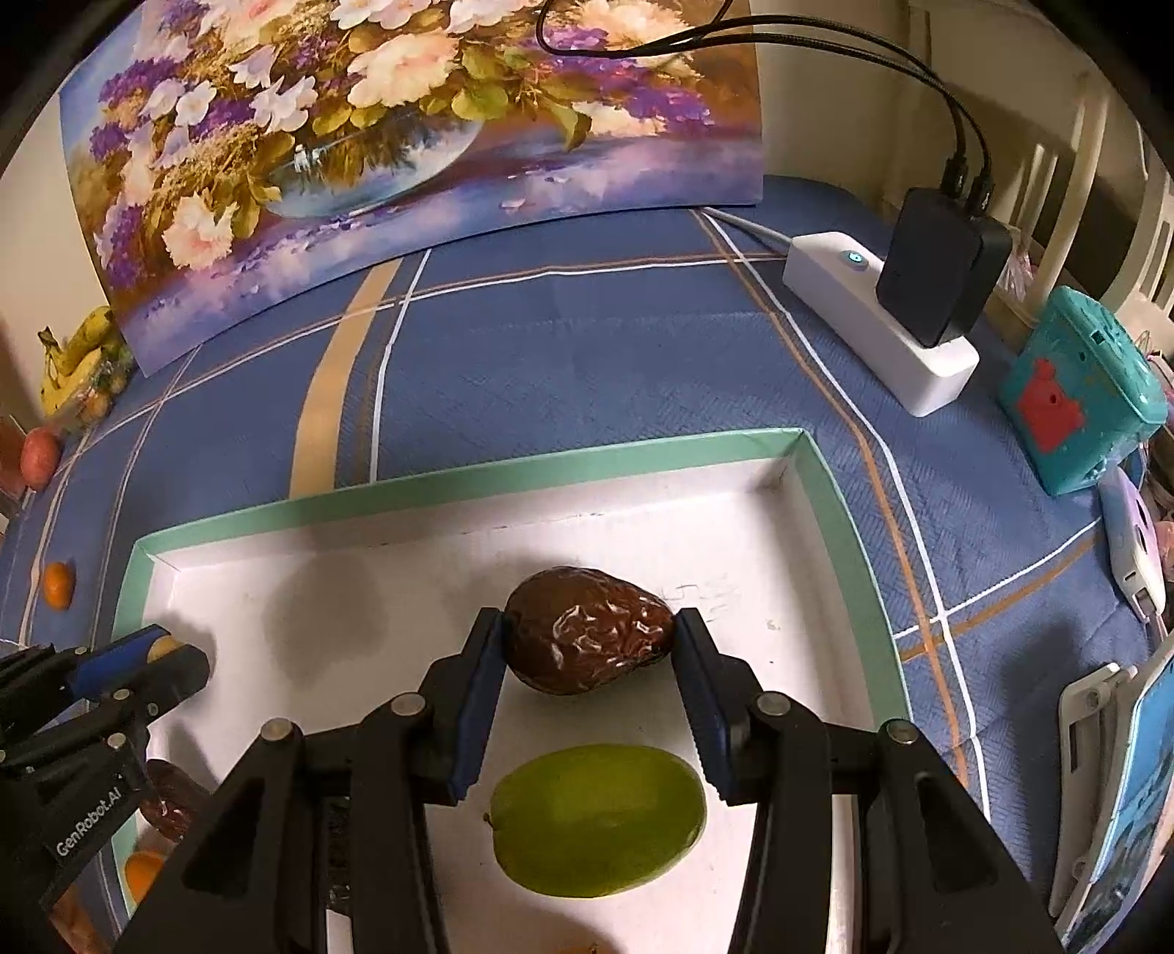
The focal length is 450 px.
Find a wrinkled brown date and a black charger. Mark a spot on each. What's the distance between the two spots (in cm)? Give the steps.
Wrinkled brown date: at (580, 627), depth ≈ 10.2 cm
Black charger: at (927, 256), depth ≈ 12.1 cm
Difference in the image plane ≈ 19.0 cm
Depth difference = 12.1 - 10.2 = 1.9 cm
Total distance = √(difference in the image plane² + depth difference²) = √(19.0² + 1.9²) = 19.1 cm
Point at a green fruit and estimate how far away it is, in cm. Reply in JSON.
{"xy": [588, 820], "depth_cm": 7.5}
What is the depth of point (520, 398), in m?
0.179
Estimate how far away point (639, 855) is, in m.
0.071
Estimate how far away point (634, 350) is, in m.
0.190
